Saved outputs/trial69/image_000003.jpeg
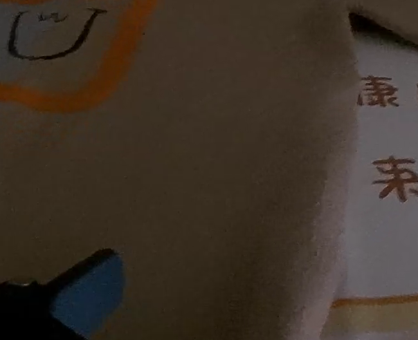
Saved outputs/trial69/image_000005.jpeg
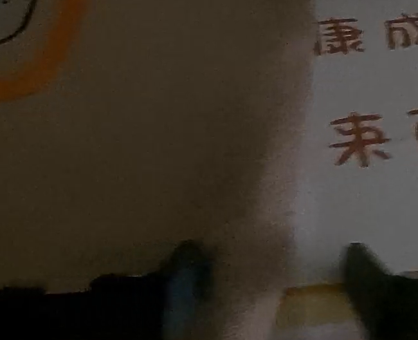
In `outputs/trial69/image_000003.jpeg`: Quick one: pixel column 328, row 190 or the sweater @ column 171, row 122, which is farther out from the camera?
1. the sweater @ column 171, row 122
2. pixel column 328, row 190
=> 1
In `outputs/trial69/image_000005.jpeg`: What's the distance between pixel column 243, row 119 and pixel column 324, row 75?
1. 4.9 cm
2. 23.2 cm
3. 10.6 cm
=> 1
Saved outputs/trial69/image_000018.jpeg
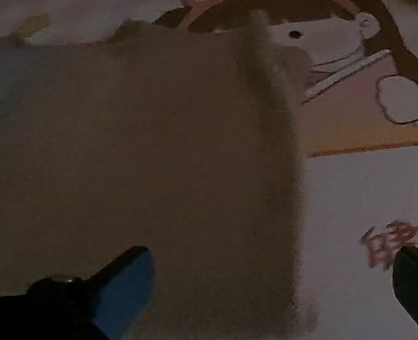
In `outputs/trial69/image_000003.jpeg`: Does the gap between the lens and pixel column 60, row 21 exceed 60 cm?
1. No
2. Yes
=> 1
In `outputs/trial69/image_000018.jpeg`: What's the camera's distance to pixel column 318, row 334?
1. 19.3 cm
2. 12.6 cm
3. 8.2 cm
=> 1
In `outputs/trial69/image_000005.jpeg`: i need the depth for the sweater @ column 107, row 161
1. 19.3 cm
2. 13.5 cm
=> 1
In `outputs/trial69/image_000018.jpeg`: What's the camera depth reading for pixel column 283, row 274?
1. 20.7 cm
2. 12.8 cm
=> 1
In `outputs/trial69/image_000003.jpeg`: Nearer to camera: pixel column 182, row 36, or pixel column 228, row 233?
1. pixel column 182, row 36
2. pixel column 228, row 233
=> 2
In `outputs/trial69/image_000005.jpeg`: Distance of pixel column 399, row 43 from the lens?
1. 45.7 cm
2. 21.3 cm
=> 2
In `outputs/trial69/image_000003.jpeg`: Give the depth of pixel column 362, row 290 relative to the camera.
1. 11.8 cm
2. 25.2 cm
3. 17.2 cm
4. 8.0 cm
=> 3
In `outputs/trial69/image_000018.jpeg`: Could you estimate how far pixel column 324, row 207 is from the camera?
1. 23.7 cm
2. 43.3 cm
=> 1
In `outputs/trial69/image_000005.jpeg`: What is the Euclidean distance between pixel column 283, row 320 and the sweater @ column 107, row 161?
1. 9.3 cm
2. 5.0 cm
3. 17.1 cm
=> 1
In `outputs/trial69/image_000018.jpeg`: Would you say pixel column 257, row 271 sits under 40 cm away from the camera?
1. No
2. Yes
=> 2
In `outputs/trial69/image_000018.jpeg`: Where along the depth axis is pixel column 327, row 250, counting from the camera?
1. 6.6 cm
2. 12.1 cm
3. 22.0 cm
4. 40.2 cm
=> 3
